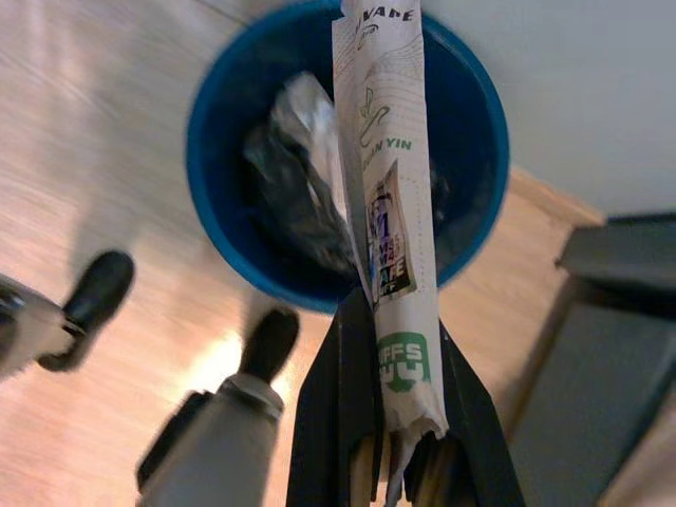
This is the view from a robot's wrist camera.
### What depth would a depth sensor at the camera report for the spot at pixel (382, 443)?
7 centimetres

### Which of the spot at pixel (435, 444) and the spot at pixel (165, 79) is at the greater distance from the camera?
the spot at pixel (165, 79)

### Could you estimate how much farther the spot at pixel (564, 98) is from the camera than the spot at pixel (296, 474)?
37 centimetres

